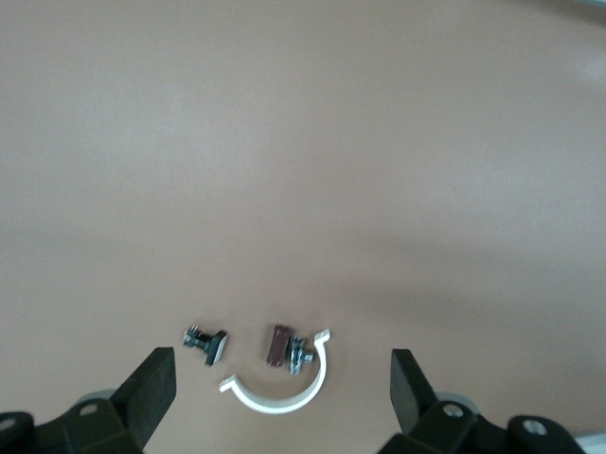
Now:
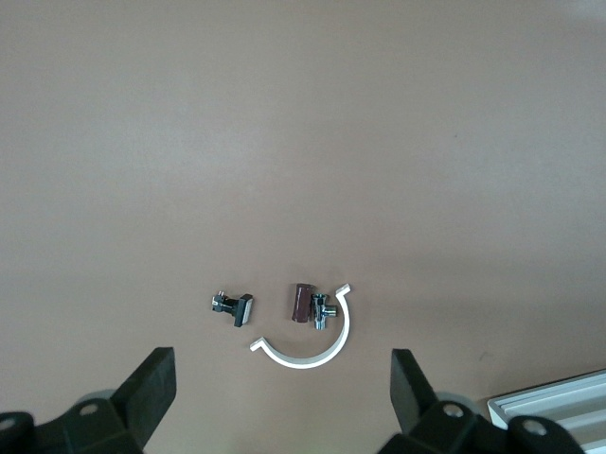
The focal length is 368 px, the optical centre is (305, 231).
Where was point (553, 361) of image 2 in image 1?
hidden
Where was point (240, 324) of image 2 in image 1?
[211, 363]
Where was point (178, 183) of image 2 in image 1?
[159, 208]
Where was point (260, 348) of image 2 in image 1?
[230, 389]
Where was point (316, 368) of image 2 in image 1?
[287, 414]
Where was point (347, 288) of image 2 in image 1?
[326, 335]
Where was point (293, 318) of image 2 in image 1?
[267, 359]
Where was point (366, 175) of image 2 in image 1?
[359, 220]
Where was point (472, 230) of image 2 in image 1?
[460, 286]
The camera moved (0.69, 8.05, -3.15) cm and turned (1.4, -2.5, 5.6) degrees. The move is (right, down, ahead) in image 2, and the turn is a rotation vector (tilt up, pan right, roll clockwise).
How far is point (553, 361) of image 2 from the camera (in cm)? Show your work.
Same point in image 1: hidden, so can't triangulate
Depth ≈ 63.8 cm
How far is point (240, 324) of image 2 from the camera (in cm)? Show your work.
Same point in image 1: (211, 363)
Lens distortion: small
Corrected for the turn = (211, 363) rotated by (-1.4, 2.5, -5.6) degrees = (241, 380)
Disparity in y = 380 − 324 = 56 px
Pixels from centre = 380 − 231 = 149 px
Depth = (focal length × move down − pixels from centre × move ahead) / disparity = (368 × 8.05 − 149 × (-3.15)) / 56 = (2962.4 − (-469.35)) / 56 = 3431.75 / 56 = 61.3 cm
